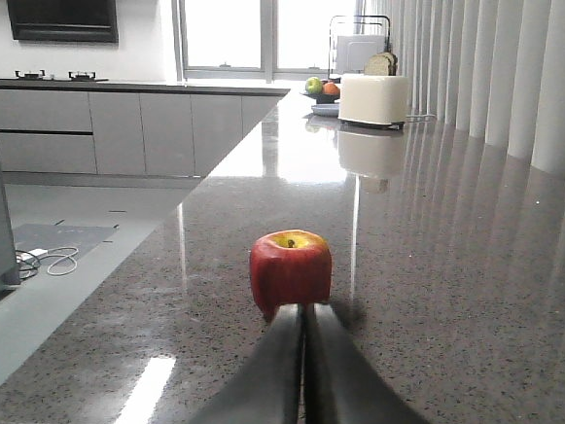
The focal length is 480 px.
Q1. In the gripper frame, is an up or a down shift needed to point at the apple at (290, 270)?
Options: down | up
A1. down

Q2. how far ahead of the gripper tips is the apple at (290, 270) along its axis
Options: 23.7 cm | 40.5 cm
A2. 23.7 cm

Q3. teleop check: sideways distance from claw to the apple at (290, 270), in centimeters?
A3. 1.0 cm left.

